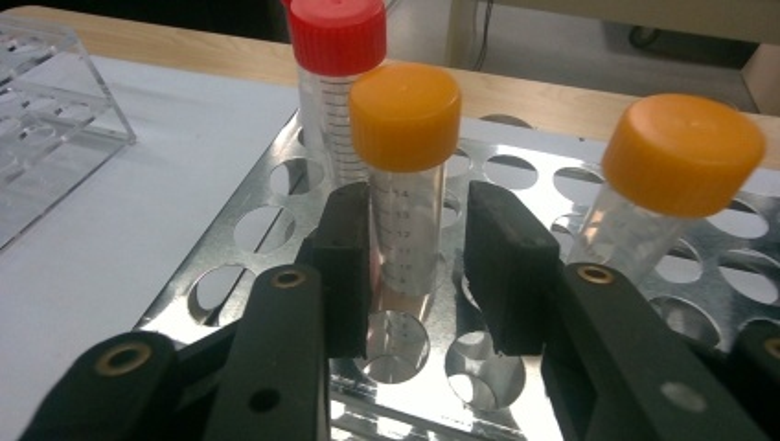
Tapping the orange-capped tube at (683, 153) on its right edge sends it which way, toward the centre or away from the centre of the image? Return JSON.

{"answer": "toward the centre"}

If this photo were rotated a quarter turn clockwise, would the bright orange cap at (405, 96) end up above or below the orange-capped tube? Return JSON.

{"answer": "above"}

